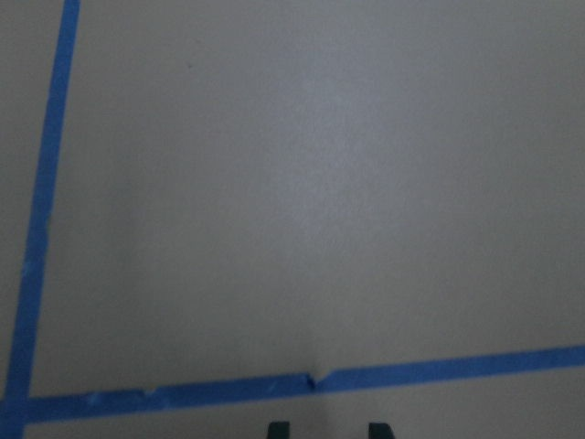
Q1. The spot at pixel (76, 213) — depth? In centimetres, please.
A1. 21.5 cm

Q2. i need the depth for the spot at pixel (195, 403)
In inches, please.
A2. 7.4 in

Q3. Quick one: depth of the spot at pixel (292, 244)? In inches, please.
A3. 8.8 in

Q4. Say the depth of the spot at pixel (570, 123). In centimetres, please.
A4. 28.3 cm

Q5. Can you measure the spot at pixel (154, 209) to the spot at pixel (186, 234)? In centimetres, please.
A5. 2.2 cm

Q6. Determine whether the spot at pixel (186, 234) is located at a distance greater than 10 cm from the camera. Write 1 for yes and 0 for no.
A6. 1

